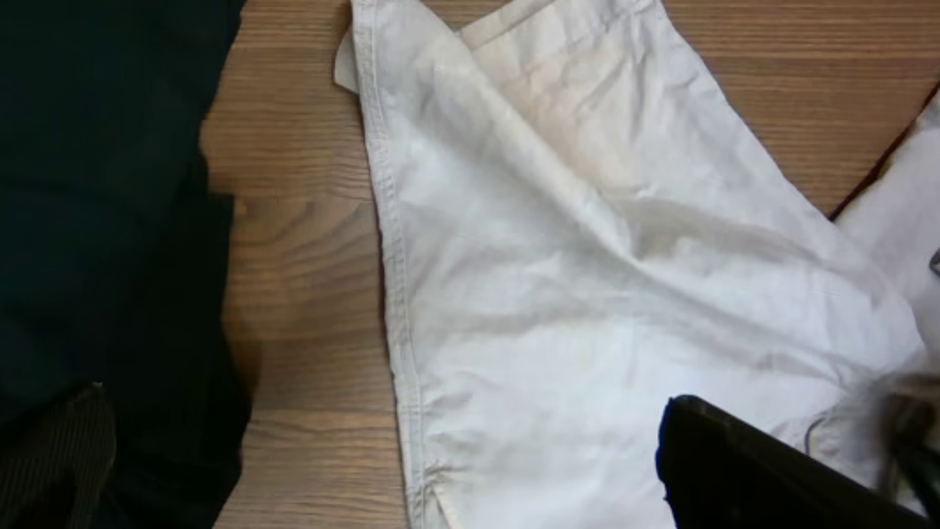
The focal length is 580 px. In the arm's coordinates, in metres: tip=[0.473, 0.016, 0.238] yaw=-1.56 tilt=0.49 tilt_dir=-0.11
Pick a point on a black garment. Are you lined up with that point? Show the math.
Black garment: pixel (32, 9)
Spot straight below the gripper: (361, 284)
Offset right in the picture ≈ -0.177 m
Offset up in the picture ≈ 0.148 m
Picture right, in the arm's axes = (cos(yaw), sin(yaw)) = (cos(-1.56), sin(-1.56)) = (0.011, -1.000)
Picture up, in the arm's axes = (-sin(yaw), cos(yaw)) = (1.000, 0.011)
Move = offset right * picture right + offset up * picture up = -0.177 * (0.011, -1.000) + 0.148 * (1.000, 0.011) = (0.146, 0.179) m
Target = tip + move = (0.473, 0.016) + (0.146, 0.179) = (0.619, 0.195) m
Length of the move = sqrt(0.146^2 + 0.179^2) = 0.231 m
Lined up (within 0.02 m)? 0.231 >= 0.02, so no
